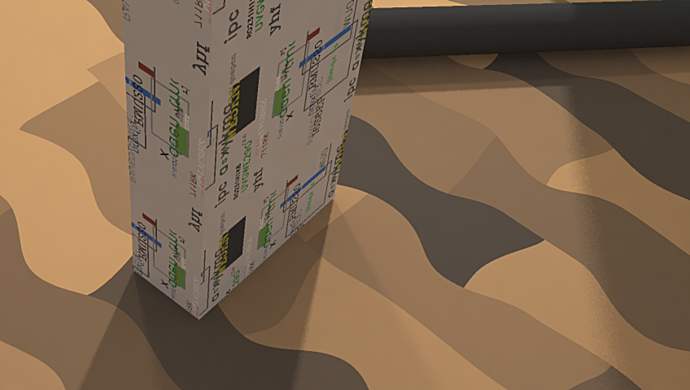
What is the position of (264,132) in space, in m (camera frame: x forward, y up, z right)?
(0.346, 0.022, -0.028)

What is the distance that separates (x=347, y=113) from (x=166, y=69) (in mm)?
109

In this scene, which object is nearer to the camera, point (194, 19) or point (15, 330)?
point (194, 19)

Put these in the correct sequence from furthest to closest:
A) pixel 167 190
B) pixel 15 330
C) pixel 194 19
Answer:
pixel 15 330 > pixel 167 190 > pixel 194 19

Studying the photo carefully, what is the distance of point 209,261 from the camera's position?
1.204ft

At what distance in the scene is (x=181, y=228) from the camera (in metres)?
0.357

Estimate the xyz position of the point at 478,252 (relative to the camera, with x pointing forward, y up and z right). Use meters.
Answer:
(0.433, -0.025, 0.058)

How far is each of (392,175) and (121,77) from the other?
138mm

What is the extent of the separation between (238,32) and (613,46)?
11.52 inches

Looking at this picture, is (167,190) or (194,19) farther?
(167,190)

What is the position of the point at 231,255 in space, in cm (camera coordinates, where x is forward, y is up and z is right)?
(38.1, -2.3, -4.3)

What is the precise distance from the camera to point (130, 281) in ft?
1.307

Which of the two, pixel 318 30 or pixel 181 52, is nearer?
pixel 181 52

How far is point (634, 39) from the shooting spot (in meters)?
0.524

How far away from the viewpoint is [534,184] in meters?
0.464

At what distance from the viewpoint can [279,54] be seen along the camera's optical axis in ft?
1.058

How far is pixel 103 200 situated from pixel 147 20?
0.474 feet

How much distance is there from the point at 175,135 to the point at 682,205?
0.850 feet

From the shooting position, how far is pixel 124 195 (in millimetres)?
427

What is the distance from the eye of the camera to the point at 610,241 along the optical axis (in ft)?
1.467

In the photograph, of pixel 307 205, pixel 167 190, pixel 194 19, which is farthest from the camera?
pixel 307 205

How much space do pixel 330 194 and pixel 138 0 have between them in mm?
162

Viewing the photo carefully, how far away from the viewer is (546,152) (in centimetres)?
47.9
